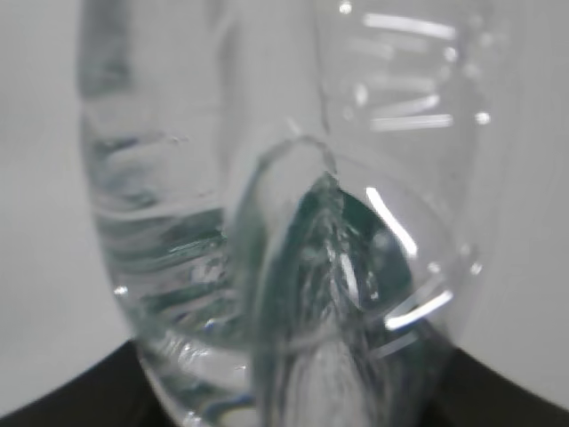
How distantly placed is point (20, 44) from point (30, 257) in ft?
0.41

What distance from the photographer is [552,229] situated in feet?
0.97

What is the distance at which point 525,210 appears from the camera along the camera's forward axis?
304 mm

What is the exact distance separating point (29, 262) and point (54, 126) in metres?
0.09

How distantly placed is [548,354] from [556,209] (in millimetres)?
96

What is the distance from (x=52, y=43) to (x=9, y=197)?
0.341 feet

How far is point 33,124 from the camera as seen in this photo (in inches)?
10.40

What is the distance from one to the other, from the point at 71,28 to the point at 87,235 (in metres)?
0.14

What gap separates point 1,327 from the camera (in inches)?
9.43

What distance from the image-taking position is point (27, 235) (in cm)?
25.9

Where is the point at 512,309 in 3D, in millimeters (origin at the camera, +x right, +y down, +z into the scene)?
(154, 76, 299)

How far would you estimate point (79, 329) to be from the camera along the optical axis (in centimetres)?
30.6

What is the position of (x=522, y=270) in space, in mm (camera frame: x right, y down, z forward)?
(161, 50, 301)

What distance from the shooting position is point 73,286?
0.30 m

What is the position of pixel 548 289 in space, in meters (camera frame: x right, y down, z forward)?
(0.176, 0.062, 0.295)

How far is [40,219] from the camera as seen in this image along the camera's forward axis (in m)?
0.27

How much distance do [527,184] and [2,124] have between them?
1.082 ft

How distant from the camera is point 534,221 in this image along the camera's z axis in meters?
0.30
